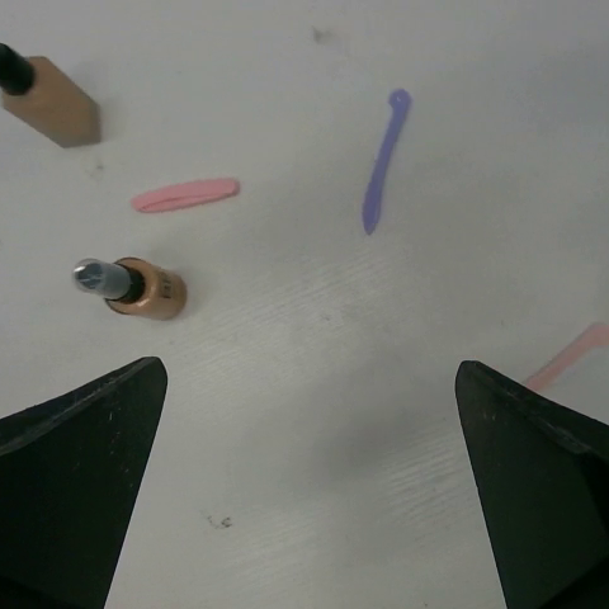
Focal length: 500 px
**Compared with panning left, does panning the camera right carry more or less chance of the tan round bottle at x=135, y=286 blocking the middle of the view?**
Less

**Suppose someone pokes the tan round bottle at x=135, y=286 so it slides left in the picture; does it go toward the centre or away from the centre of the frame?**
Away from the centre

